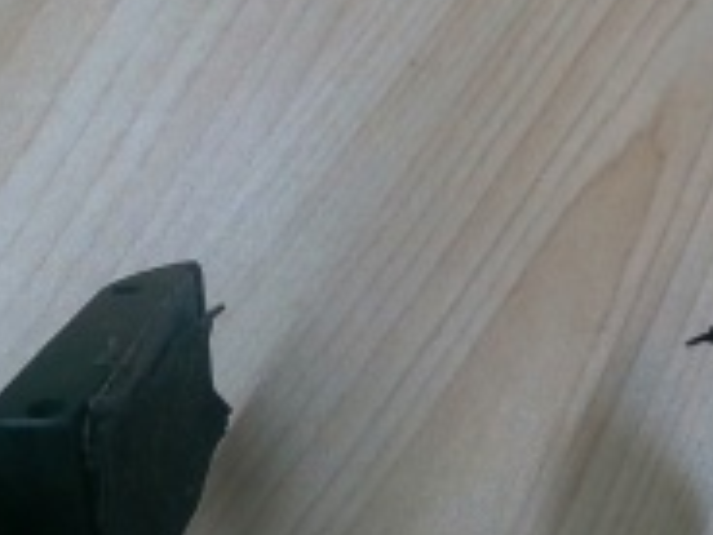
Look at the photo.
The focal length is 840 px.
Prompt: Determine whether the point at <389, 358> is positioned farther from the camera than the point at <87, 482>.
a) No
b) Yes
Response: b

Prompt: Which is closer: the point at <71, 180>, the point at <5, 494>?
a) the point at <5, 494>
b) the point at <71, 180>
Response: a

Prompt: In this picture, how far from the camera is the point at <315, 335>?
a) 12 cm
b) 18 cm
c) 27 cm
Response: a

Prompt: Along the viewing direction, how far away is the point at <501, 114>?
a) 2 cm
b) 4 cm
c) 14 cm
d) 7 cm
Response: c

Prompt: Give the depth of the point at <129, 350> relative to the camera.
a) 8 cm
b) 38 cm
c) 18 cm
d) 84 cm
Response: a

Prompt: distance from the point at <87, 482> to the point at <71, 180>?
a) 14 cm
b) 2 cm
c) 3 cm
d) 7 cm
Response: d

